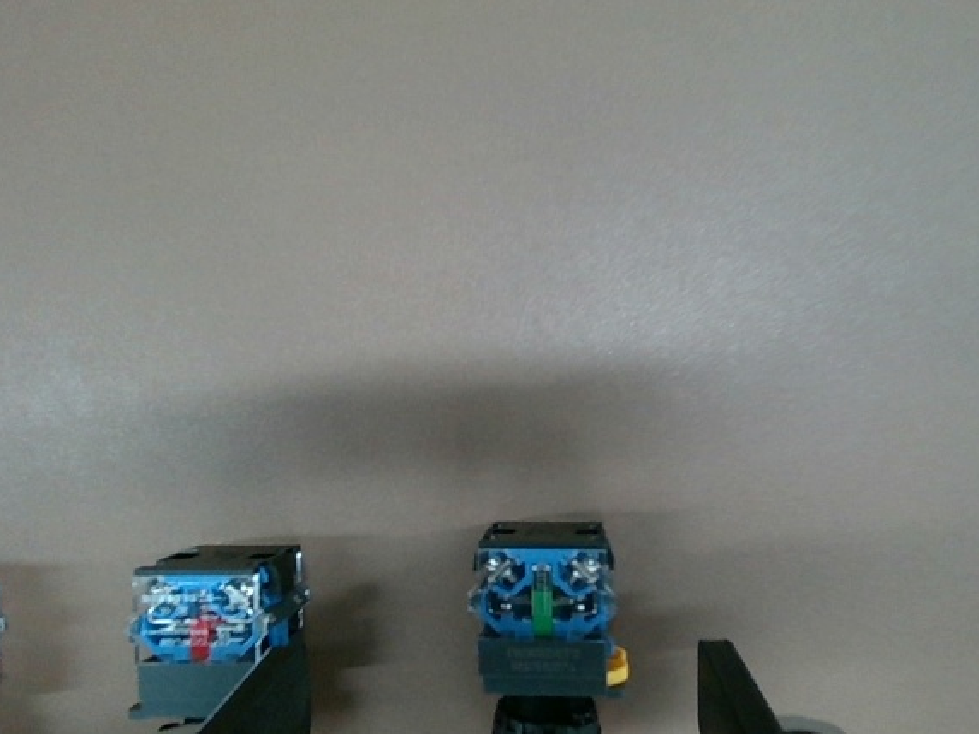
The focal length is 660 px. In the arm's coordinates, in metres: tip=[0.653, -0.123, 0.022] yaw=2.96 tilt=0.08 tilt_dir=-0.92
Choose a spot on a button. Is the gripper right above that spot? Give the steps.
Button: pixel (543, 657)
Going straight down, the gripper lands at: (506, 641)
Error right in the image: about 0.009 m
Error up in the image: about -0.004 m
Image right, in the arm's axes = (cos(yaw), sin(yaw)) = (cos(2.96), sin(2.96)) = (-0.984, 0.181)
Image up, in the arm's axes = (-sin(yaw), cos(yaw)) = (-0.181, -0.984)
Move = error right * image right + error up * image up = 0.009 * (-0.984, 0.181) + (-0.004) * (-0.181, -0.984) = (-0.008, 0.006) m
Target = tip + move = (0.653, -0.123) + (-0.008, 0.006) = (0.645, -0.117) m
Distance to move = sqrt((-0.008)^2 + 0.006^2) = 0.010 m
Lined up (within 0.02 m)? 0.010 < 0.02, so yes
